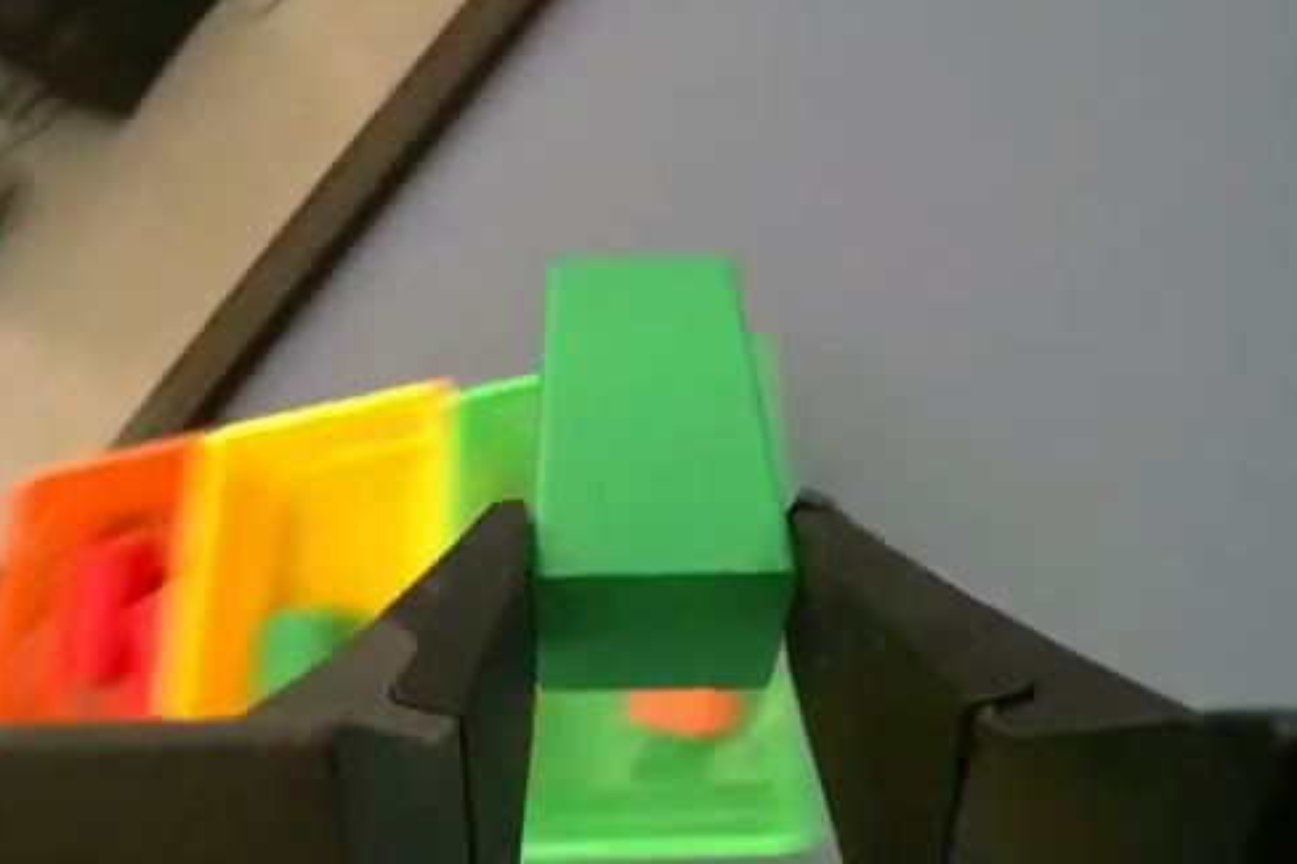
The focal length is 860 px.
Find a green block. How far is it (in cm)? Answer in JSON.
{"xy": [668, 559], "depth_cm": 9.4}
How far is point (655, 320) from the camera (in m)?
0.125
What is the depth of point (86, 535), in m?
0.417
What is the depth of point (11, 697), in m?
0.379
